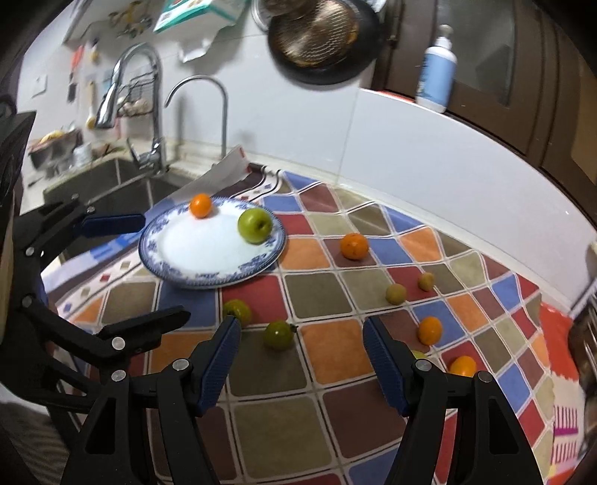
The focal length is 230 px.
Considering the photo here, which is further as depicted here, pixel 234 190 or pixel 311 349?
pixel 234 190

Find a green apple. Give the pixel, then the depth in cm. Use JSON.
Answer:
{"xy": [255, 225], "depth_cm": 30.2}

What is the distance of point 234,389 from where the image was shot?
17.0 centimetres

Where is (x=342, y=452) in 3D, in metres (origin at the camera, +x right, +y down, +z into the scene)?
(0.034, 0.162, 0.137)

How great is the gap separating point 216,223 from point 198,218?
1.45 inches

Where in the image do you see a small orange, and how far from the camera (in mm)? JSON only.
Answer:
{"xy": [201, 205], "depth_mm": 338}

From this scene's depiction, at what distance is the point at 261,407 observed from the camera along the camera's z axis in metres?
0.162

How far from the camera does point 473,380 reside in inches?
2.37

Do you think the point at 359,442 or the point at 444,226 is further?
the point at 444,226

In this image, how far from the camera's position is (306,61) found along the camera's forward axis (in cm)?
29.8

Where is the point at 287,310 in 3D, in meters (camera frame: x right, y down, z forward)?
(-0.016, 0.060, 0.248)

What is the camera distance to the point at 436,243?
1.222 ft

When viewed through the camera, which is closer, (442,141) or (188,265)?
(188,265)

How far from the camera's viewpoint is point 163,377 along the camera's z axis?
6.3 centimetres

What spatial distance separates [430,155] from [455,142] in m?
0.056

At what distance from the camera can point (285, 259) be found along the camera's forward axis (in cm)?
31.1

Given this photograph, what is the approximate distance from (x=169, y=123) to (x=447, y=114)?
0.768m

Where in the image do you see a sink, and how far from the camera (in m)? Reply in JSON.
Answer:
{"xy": [111, 184], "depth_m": 0.485}

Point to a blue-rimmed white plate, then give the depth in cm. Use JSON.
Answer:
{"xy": [176, 269], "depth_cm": 25.4}

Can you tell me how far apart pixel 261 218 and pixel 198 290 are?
12.6cm

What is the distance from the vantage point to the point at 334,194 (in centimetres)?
43.5
